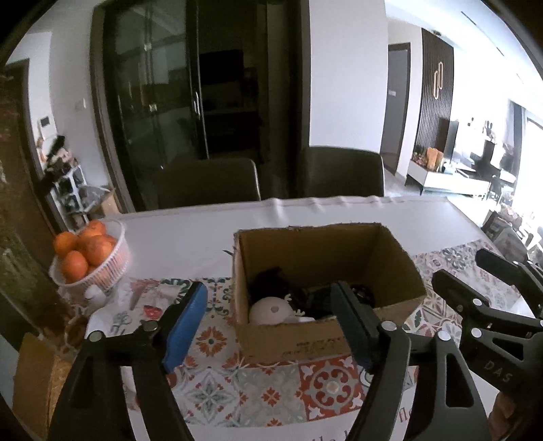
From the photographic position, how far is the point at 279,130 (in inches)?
58.06

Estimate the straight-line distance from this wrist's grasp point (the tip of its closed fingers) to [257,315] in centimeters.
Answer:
19.8

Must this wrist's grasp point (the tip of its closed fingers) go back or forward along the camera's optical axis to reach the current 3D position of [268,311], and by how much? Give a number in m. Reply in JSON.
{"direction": "forward", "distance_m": 0.170}

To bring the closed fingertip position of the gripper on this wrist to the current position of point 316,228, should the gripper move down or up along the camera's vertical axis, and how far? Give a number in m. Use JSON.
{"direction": "up", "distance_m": 0.037}

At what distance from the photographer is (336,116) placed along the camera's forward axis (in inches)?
48.08

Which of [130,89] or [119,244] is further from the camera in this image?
[130,89]

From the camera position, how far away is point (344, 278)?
0.380 m

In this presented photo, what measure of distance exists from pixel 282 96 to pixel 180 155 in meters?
0.881

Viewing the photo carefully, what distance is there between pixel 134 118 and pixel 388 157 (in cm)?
356.9

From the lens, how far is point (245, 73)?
46.51 inches

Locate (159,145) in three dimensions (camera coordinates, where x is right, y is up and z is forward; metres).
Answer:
(-0.833, 0.647, 1.339)

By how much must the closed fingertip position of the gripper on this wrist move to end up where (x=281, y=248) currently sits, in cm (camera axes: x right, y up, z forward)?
(1.9, 0.7, 18.6)

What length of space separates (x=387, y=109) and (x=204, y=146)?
3236 mm

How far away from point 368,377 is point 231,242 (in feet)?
1.357

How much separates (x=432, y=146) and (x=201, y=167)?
3.028 metres

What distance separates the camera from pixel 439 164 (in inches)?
73.24

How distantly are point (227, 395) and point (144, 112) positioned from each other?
1677mm

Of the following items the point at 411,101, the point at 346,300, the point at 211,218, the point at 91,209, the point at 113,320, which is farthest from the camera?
the point at 411,101

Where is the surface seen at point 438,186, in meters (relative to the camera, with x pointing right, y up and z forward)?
(2.197, 0.577, 1.998)

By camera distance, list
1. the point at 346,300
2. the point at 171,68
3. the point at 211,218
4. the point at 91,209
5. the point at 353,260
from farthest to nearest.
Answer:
the point at 91,209 → the point at 171,68 → the point at 211,218 → the point at 353,260 → the point at 346,300

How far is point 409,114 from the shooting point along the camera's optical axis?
2.008 metres

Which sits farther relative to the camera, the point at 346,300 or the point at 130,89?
the point at 130,89

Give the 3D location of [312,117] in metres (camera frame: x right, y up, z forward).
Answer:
(0.285, 0.750, 1.219)

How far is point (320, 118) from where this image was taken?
1229mm

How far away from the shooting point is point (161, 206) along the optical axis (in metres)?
0.677

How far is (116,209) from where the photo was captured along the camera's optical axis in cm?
142.3

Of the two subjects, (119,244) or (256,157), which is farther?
(256,157)
